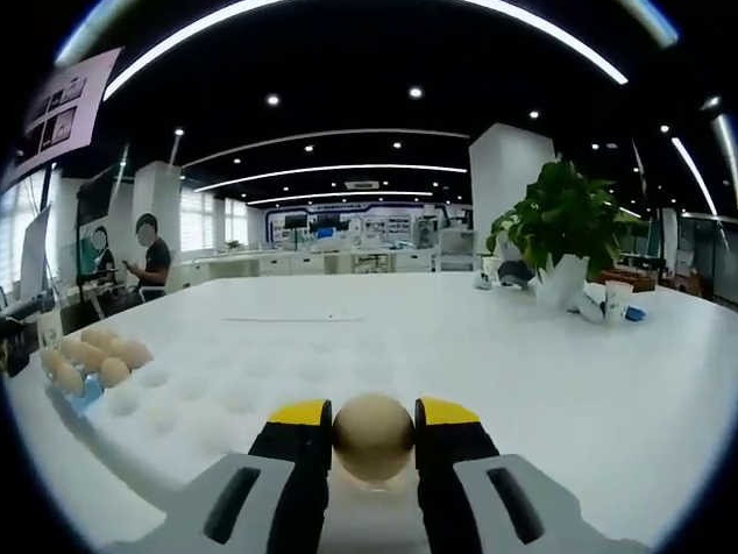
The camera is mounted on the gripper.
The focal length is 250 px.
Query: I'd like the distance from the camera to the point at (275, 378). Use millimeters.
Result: That's 242mm.
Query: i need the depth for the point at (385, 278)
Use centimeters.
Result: Estimated at 89.9cm.
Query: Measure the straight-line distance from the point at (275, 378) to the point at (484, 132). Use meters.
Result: It's about 4.113m.
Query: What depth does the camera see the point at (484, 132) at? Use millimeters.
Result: About 3020mm.
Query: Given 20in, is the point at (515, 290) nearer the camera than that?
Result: no
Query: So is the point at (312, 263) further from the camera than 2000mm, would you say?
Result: yes
